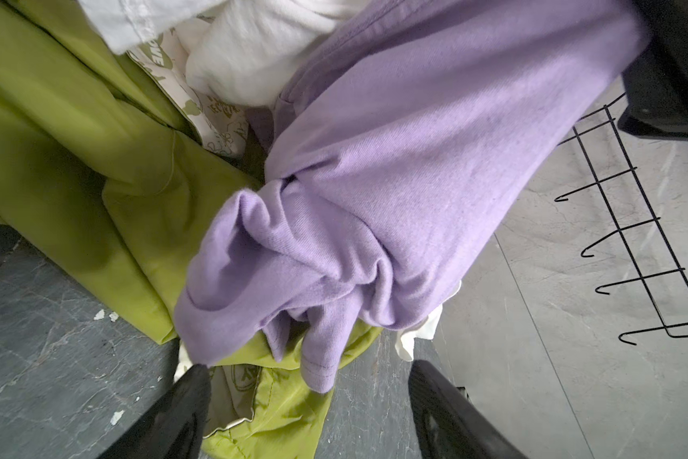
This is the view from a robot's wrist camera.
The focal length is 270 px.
How far forward, along the gripper's axis, is the cloth @ column 425, row 111 from the tips of the jaws?
A) 1.2 centimetres
B) 4.4 centimetres
C) 2.9 centimetres
D) 1.9 centimetres
B
What's the lateral misalignment of the cloth @ column 425, row 111 relative to the jaws?
A) left by 4.3 centimetres
B) right by 4.3 centimetres
B
